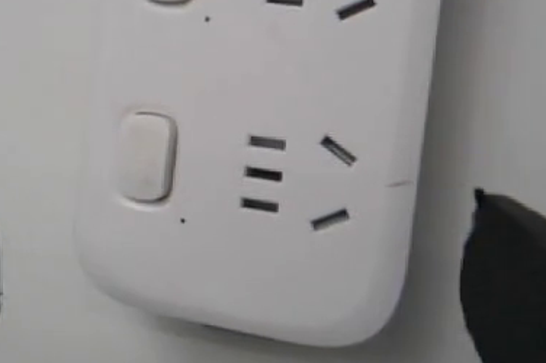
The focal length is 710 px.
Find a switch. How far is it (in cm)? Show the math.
Location: (148, 134)
Edges: (143, 202), (149, 114)
Span in pixels = √((149 − 143)² + (202 − 114)²) = 88 px
Physical span ≈ 1.8 cm
Depth = focal length × physical span / span in pixels = 710 × 1.8 / 88 = 14.5 cm
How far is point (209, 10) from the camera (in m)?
0.142
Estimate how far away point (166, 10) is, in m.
0.145
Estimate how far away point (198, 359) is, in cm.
17.2
